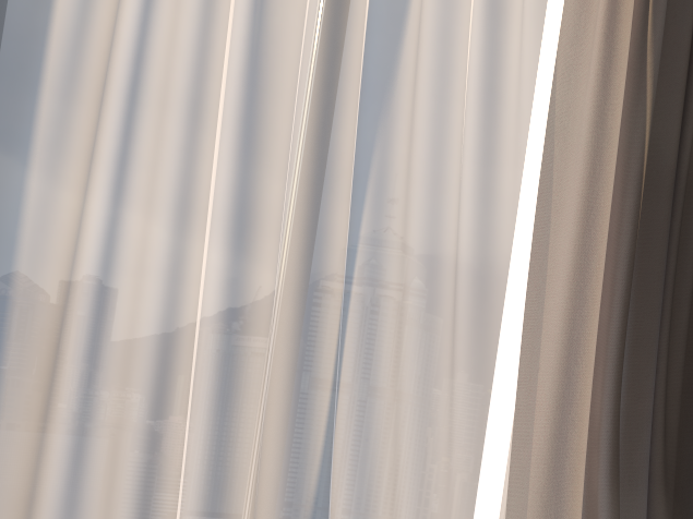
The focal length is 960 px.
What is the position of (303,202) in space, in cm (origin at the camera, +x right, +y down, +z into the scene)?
(-10, -15, 251)

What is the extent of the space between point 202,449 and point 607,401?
1152mm

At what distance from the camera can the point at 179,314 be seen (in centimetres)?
229

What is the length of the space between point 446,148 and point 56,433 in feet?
3.96

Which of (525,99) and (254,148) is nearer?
(254,148)

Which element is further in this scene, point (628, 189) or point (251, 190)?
point (628, 189)

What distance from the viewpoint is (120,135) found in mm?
2305

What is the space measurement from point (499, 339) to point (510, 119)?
2.05ft

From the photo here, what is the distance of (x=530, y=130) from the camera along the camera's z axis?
2.76 metres

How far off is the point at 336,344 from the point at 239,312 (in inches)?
10.3

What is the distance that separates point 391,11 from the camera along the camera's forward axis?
8.42 ft

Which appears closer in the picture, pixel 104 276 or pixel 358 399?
pixel 104 276

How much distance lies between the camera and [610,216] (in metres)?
2.86

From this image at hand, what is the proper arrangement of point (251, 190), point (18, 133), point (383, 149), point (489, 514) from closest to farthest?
1. point (18, 133)
2. point (251, 190)
3. point (383, 149)
4. point (489, 514)

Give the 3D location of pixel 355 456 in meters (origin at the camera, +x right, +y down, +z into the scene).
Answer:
(0.02, 0.53, 2.57)

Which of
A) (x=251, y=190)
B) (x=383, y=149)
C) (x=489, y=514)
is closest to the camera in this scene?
(x=251, y=190)

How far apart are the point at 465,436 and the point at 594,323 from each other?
502mm

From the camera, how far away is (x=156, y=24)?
2.28 m

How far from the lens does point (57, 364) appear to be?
225 cm

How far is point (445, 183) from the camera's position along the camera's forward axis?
261 cm

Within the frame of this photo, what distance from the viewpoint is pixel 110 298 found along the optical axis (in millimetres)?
2256

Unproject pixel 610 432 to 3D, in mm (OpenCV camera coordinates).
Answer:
(765, 503, 2704)

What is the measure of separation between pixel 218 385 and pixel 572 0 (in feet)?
4.87
